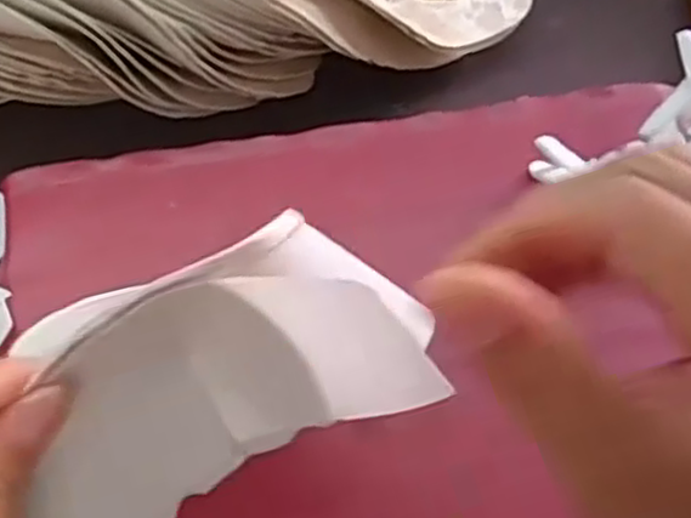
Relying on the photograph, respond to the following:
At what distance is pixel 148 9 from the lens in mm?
467

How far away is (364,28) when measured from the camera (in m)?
0.529

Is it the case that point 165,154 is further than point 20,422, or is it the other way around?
point 165,154

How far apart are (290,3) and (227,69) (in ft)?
0.177

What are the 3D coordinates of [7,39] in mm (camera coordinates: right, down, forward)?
(-191, -124, 469)

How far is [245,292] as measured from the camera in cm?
21.4

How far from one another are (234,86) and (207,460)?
0.314 metres

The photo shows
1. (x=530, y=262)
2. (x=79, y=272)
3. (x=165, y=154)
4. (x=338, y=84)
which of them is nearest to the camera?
(x=530, y=262)

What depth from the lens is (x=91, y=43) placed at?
1.544 ft

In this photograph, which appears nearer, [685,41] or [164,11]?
[164,11]

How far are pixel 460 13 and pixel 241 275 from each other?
0.402m

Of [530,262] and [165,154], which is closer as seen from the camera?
[530,262]

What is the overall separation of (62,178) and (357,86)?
0.696 feet

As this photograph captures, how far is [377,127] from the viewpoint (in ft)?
1.663

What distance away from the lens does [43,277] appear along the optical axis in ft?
1.427

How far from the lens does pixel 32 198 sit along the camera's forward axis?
0.465 meters

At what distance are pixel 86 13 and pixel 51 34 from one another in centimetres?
2.4

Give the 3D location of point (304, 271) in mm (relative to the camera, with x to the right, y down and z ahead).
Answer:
(-11, 3, 226)

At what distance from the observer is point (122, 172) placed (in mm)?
473

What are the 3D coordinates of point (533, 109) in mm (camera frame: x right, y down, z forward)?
(109, -87, 505)

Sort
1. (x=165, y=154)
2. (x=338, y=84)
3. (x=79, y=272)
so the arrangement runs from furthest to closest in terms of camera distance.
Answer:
(x=338, y=84), (x=165, y=154), (x=79, y=272)

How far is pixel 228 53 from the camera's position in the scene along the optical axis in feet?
1.646

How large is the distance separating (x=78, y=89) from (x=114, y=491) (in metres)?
0.337
